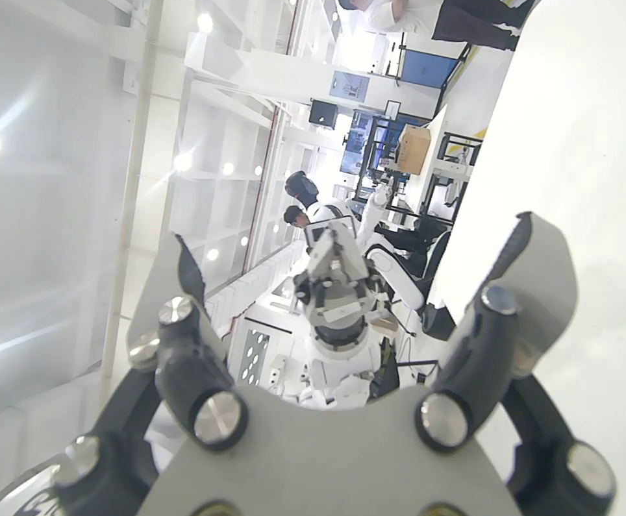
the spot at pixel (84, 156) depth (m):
3.02
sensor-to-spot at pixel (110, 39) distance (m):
2.74
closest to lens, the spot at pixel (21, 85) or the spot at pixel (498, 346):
spot at pixel (498, 346)
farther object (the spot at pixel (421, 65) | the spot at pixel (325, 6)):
spot at pixel (325, 6)
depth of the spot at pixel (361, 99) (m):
3.37
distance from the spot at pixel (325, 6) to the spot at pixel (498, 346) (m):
6.04
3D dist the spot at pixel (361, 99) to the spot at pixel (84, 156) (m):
2.96
